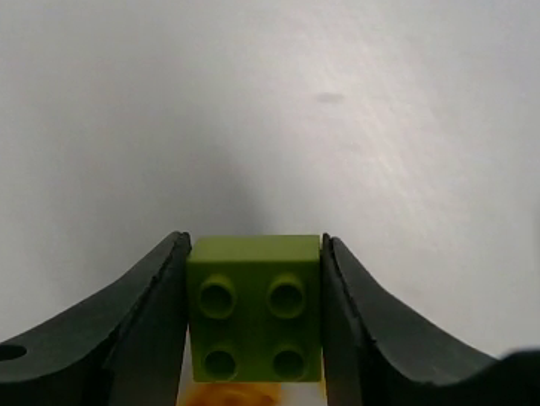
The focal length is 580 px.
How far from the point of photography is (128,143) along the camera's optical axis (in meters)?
0.246

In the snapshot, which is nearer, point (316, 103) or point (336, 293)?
point (336, 293)

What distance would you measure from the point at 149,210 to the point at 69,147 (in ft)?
0.141

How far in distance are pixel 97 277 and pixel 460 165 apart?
0.528 ft

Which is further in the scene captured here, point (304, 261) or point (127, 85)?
point (127, 85)

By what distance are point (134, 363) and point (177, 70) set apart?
0.572ft

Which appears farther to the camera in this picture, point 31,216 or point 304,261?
point 31,216

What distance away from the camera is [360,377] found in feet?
0.249

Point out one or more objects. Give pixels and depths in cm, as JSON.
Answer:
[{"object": "lime-green lego", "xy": [255, 308], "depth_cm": 13.2}]

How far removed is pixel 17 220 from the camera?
0.820 ft

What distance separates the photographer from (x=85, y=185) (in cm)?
24.8

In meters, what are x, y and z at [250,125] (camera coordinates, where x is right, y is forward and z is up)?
(-0.008, 0.244, 0.032)

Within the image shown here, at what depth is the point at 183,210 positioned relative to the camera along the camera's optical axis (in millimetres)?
248

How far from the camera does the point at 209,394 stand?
23.3 centimetres

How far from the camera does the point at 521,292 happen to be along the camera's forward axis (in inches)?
9.72

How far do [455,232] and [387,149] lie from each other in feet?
0.150

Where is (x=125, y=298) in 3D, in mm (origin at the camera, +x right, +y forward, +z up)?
(-25, 101, -16)

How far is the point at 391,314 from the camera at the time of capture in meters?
0.095
